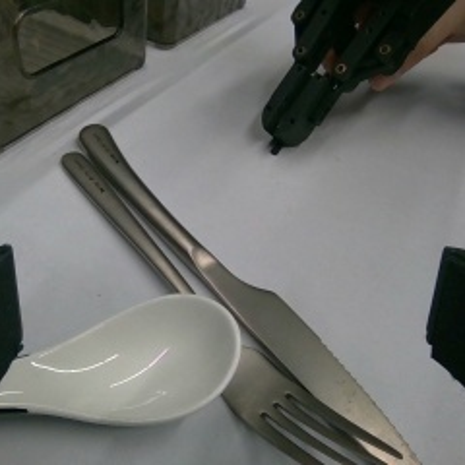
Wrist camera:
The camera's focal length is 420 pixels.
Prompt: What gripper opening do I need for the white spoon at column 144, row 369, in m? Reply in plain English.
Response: Somewhere near 0.035 meters.

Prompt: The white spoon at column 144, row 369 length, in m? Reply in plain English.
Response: Somewhere around 0.066 meters.

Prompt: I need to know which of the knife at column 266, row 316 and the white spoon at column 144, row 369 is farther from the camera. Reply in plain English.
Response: It would be the knife.

